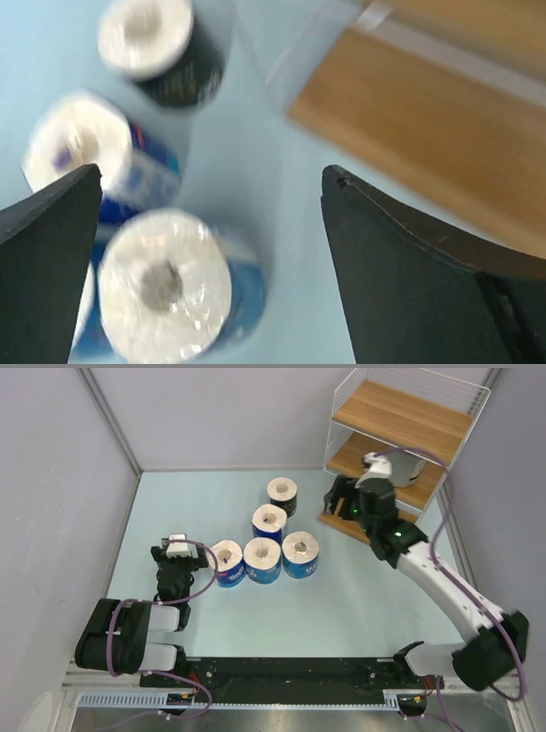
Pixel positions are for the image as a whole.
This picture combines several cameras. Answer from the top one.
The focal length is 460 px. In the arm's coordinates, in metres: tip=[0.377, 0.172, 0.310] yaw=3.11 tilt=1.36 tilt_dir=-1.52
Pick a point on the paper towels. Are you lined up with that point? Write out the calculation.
Paper towels: at (166, 289)
Where the gripper would land if it went straight down: (327, 277)
Error right in the image ≈ -0.105 m
Error up in the image ≈ -0.014 m
Image right, in the arm's axes = (cos(yaw), sin(yaw)) = (cos(3.11), sin(3.11)) = (-1.000, 0.032)
Image up, in the arm's axes = (-sin(yaw), cos(yaw)) = (-0.032, -1.000)
Move = error right × image right + error up × image up = -0.105 × (-1.000, 0.032) + (-0.014) × (-0.032, -1.000) = (0.105, 0.011) m
New position = tip + move = (0.377, 0.172) + (0.105, 0.011) = (0.482, 0.183) m
Distance to move = √(0.105² + 0.011²) = 0.106 m
Lined up (within 0.02 m)? 0.106 ≥ 0.02, so no
